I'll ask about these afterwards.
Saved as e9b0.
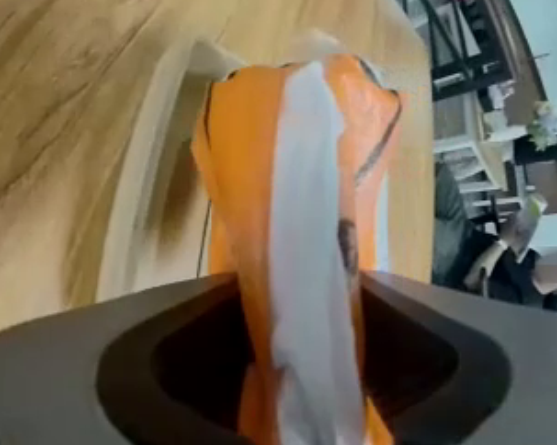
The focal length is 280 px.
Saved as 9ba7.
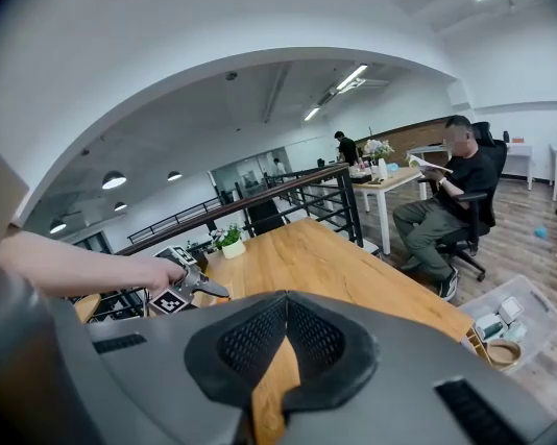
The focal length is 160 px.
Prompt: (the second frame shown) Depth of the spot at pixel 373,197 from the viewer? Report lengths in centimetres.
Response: Maybe 313.7 cm.

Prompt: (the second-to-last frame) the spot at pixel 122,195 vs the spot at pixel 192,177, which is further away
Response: The spot at pixel 192,177, by depth.

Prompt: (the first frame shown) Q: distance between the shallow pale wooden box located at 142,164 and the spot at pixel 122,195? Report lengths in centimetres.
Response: About 2.8 cm, straight-line.

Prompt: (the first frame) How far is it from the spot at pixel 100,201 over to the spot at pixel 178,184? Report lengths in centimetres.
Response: Somewhere around 6.1 cm.

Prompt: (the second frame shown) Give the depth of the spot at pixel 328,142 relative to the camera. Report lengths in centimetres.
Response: Roughly 614.5 cm.

